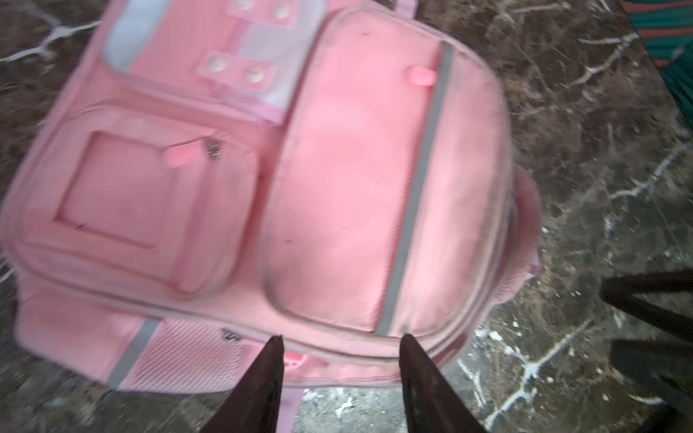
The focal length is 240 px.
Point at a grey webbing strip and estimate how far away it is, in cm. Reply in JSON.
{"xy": [446, 56], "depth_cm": 19.0}
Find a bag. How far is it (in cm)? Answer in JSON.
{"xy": [268, 178], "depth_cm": 17.5}
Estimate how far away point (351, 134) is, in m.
0.175
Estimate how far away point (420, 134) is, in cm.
18.1
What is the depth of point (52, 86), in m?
0.243
